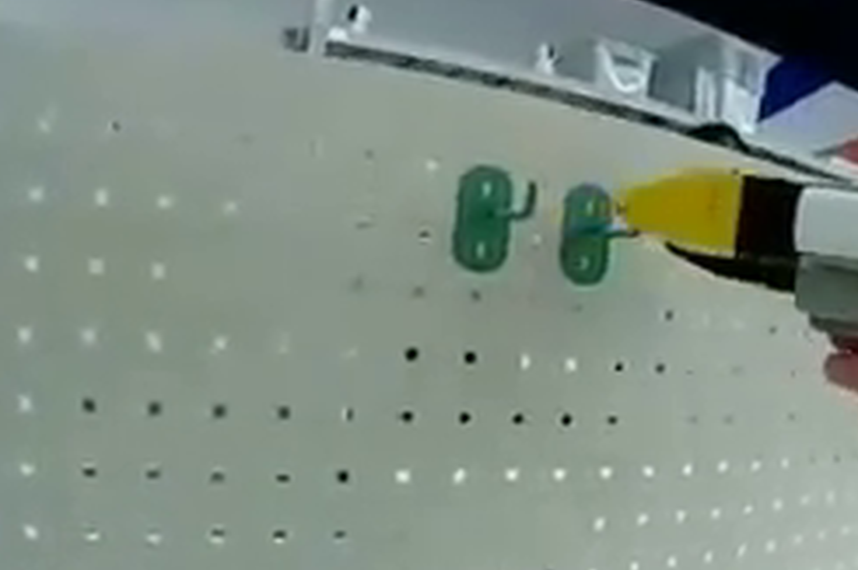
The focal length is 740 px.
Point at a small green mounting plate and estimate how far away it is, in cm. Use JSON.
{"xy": [488, 211], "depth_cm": 30.8}
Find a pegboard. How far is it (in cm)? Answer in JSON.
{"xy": [138, 396], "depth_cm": 25.1}
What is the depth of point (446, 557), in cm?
31.8
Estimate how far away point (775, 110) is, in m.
3.647
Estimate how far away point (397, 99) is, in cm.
28.4
